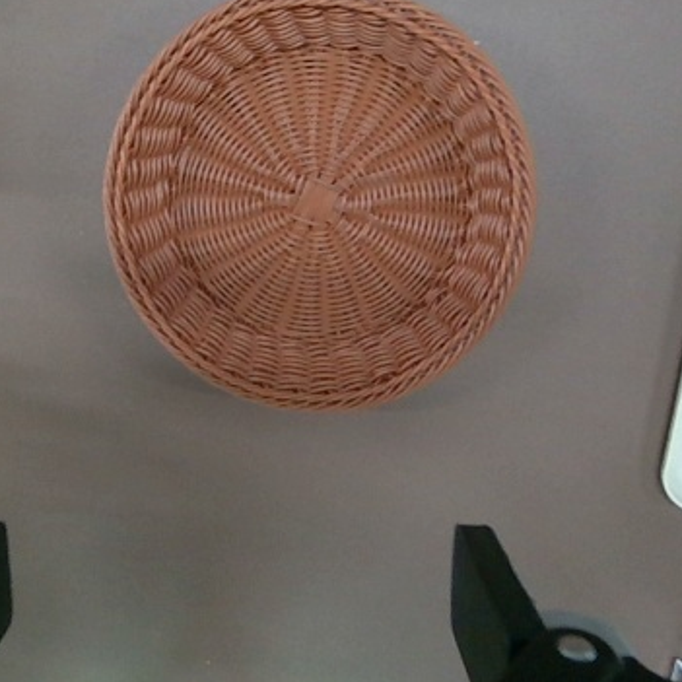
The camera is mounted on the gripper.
Operator: Work out how much the end effector should move sideways and vertically to point at the basket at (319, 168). Give it in centimetres.
Robot: 3.4 cm right, 7.8 cm up
Operator: how far forward must the claw go to be level with the basket
Give it in centimetres.
Robot: 40.3 cm
